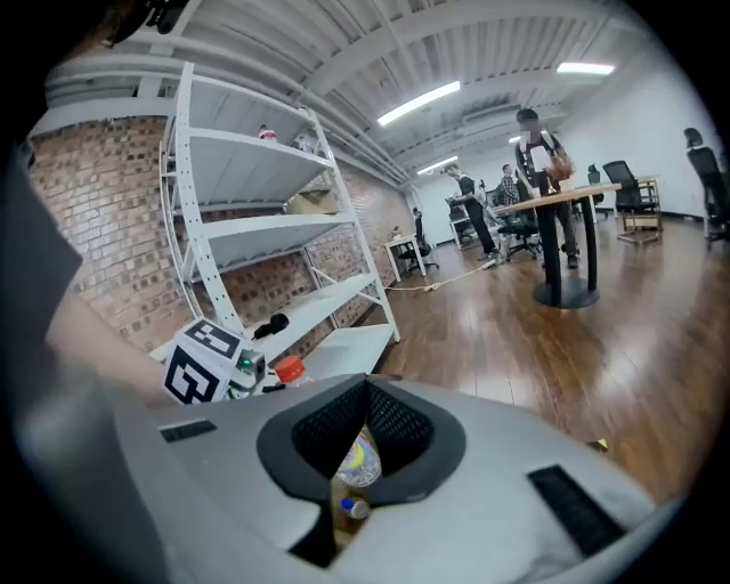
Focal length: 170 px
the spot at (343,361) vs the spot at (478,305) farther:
The spot at (478,305).
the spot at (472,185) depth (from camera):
2.06 m.
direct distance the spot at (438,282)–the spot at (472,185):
1.54 m.
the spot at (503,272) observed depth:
1.73 m.
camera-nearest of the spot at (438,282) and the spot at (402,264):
The spot at (438,282).
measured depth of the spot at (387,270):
2.92 m.
